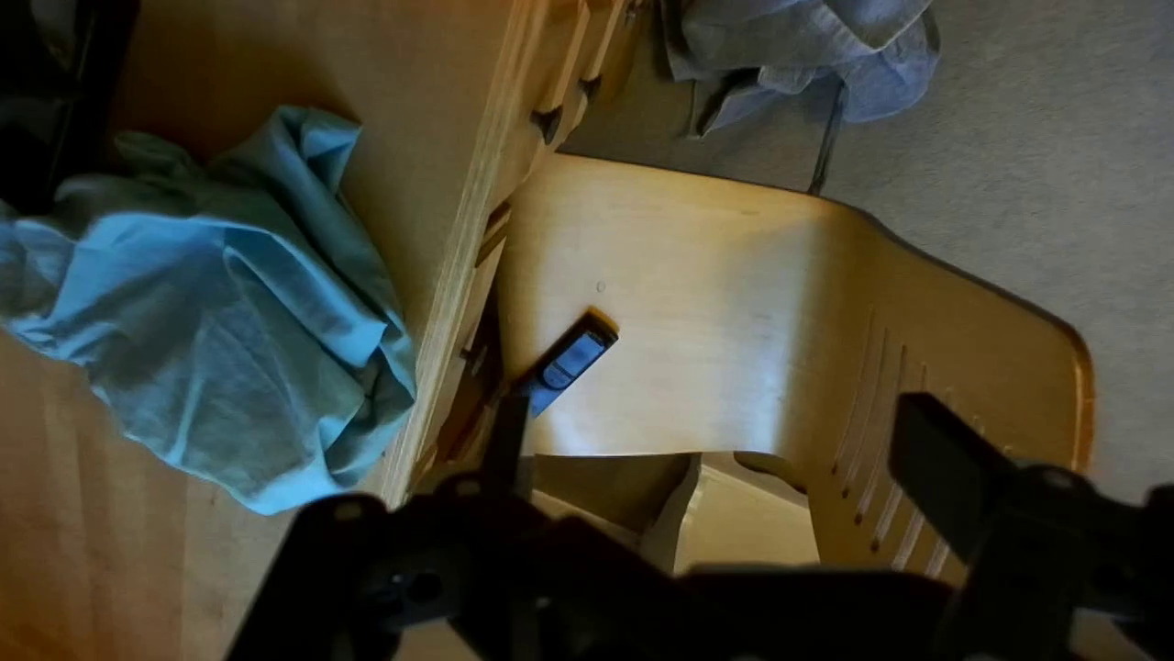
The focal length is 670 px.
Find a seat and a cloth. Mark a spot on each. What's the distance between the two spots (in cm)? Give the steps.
Seat: at (789, 315), depth: about 79.6 cm
Cloth: at (193, 281), depth: about 44.6 cm
Offset in the image plane: about 49.7 cm
Depth offset = 79.6 - 44.6 = 35.0 cm
Straight-line distance = sqrt(offset in the image plane^2 + depth offset^2) = sqrt(49.7^2 + 35.0^2) = 60.8 cm
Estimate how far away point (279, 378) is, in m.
0.429
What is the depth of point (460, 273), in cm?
46.2
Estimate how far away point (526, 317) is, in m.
0.859
